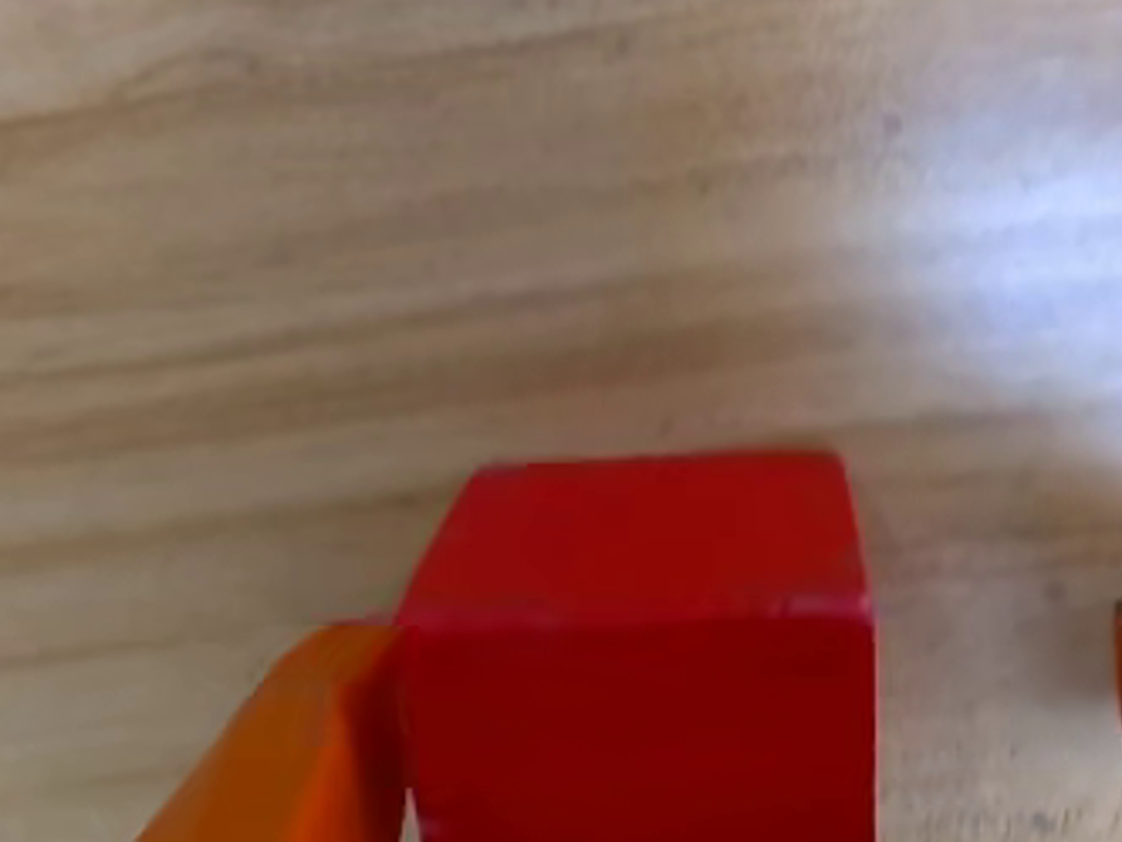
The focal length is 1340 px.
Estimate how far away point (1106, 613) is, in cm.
15.0
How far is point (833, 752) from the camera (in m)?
0.11
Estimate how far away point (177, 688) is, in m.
0.16
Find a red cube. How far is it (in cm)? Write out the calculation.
Location: (640, 640)
Endpoints: (408, 733), (874, 715)
Size in pixels = √((874 - 408)² + (733 - 715)²) = 466 px
True size ≈ 3.8 cm
Distance from the camera = focal length × true size / size in pixels = 1340 × 3.8 / 466 = 10.9 cm
